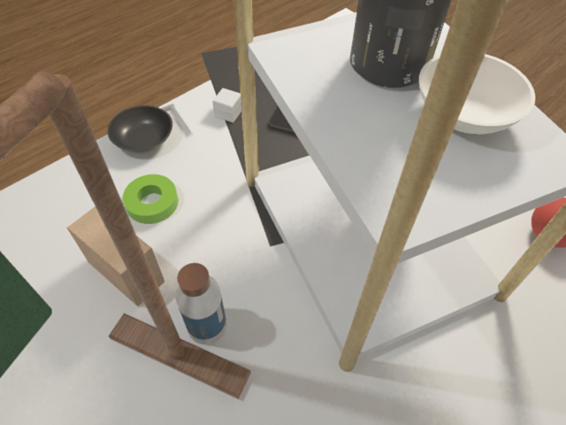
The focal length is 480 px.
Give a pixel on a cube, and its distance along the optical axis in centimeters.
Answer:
(227, 104), 71.4 centimeters

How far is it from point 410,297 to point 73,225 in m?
0.389

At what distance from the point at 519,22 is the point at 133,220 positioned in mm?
2076

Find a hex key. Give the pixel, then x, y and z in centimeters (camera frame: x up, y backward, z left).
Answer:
(179, 118), at (14.5, -73.4, 16.0)

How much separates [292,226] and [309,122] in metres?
0.212

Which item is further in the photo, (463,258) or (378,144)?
(463,258)

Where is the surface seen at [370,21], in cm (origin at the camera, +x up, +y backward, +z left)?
(16.0, -40.1, -7.3)

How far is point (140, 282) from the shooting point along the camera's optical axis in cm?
36.7

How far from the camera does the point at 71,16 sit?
2053 millimetres

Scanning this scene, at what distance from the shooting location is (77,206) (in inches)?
25.23

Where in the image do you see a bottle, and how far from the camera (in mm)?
(201, 304), 461 mm

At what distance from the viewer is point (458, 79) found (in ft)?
0.661

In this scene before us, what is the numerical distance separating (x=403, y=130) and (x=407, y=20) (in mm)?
88

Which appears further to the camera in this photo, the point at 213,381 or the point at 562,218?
the point at 213,381

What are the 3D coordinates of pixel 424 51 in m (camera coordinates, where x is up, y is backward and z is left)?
(0.139, -0.412, -0.122)

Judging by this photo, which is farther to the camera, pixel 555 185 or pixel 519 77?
pixel 519 77

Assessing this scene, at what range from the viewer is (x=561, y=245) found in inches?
23.13

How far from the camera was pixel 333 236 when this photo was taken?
597mm

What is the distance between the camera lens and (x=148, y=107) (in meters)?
0.722

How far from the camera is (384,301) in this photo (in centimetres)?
54.6
